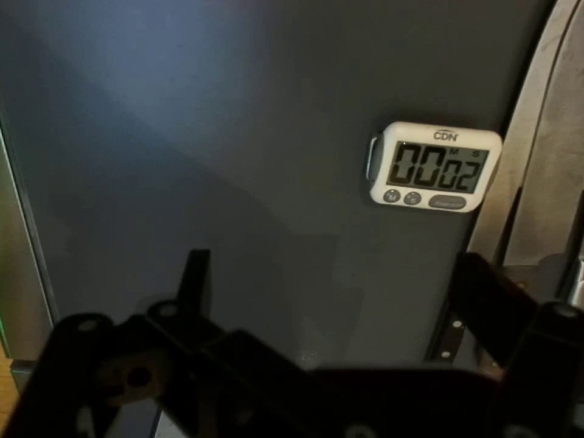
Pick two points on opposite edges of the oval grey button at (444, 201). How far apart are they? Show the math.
Actual span ~ 2.6 cm
Edges: (429, 200), (466, 203)
Apparent span = sqrt((466 - 429)**2 + (203 - 200)**2) = 37 px
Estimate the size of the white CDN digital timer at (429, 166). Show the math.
Actual span ~ 8.4 cm
Edges: (369, 160), (493, 173)
Apparent span = sqrt((493 - 369)**2 + (173 - 160)**2) = 125 px
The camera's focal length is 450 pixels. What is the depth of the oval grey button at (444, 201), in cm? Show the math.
Distance = focal length * actual span / apparent span = 450 * 2.6 / 37 = 31.6 cm
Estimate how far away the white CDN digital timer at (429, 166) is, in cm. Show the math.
Distance = focal length * actual span / apparent span = 450 * 8.4 / 125 = 30.2 cm
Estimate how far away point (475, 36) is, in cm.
29.3
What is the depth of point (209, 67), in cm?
31.8
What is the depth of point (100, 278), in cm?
42.2
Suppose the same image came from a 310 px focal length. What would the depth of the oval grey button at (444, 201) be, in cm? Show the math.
Distance = focal length * actual span / apparent span = 310 * 2.6 / 37 = 21.8 cm
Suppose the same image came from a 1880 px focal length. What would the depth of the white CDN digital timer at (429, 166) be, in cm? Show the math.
Distance = focal length * actual span / apparent span = 1880 * 8.4 / 125 = 126.3 cm
